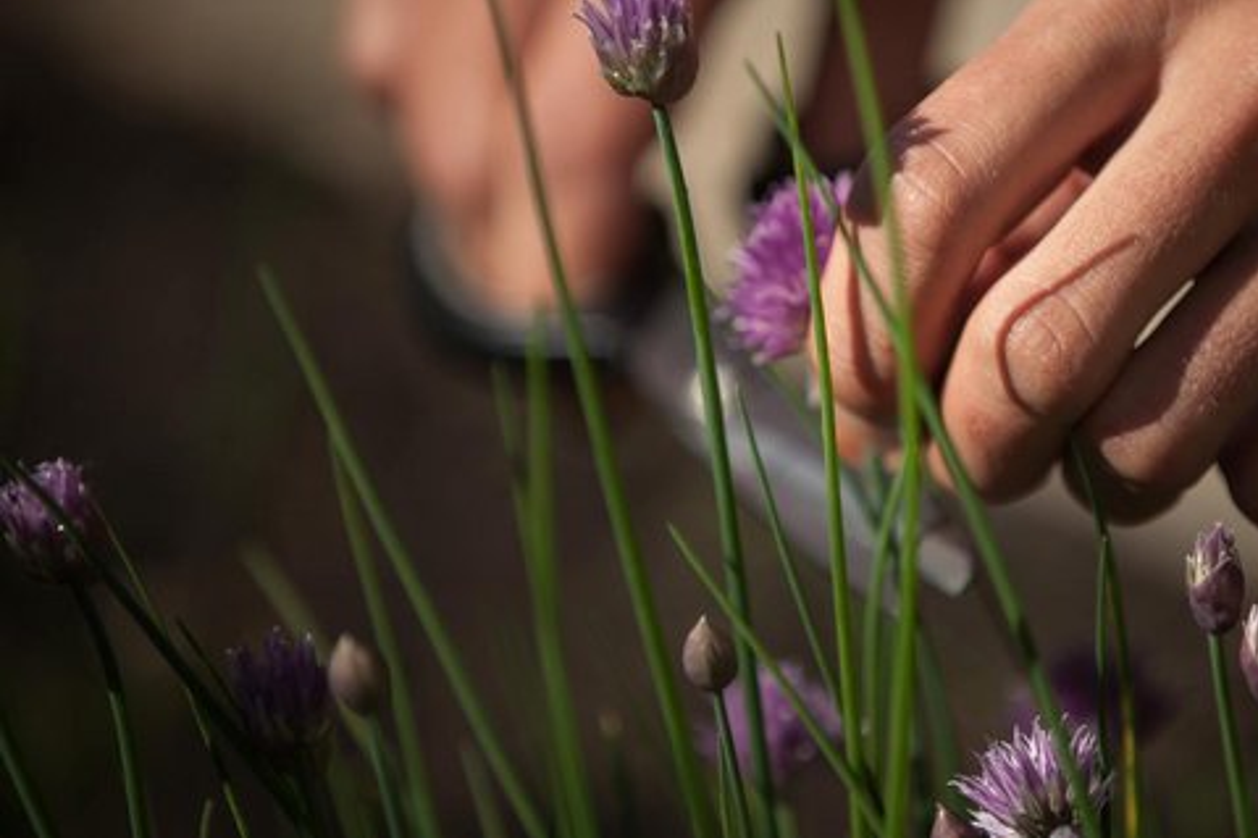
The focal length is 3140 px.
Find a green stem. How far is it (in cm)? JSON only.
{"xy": [831, 447], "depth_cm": 35.2}
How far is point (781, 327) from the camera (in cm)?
39.5
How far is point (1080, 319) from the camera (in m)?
0.380
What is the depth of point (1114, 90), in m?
0.394
